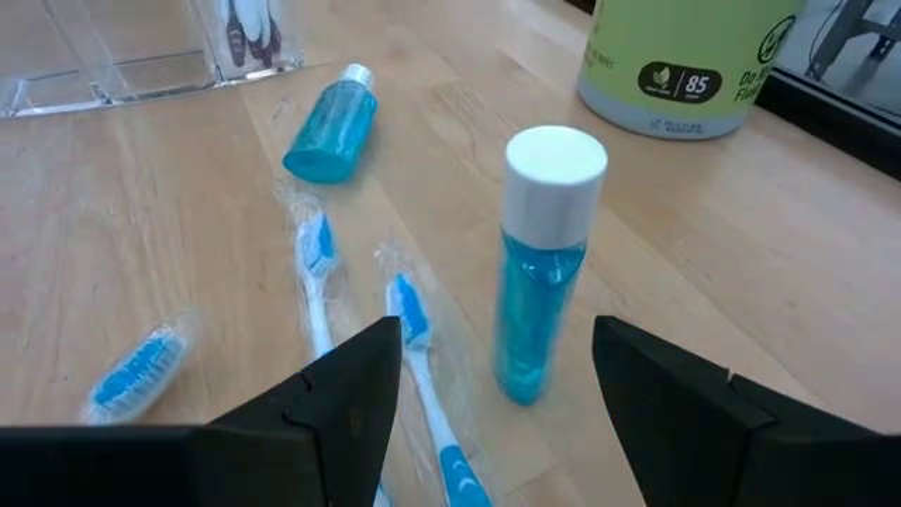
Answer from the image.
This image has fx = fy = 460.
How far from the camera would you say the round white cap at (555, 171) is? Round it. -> From where the picture was taken, the round white cap at (555, 171) is about 10 cm away.
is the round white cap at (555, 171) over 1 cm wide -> yes
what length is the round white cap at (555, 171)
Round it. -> Measured along its longest side, the round white cap at (555, 171) is about 3 cm.
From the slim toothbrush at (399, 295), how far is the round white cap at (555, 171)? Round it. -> The distance separating the slim toothbrush at (399, 295) and the round white cap at (555, 171) is roughly 9 cm.
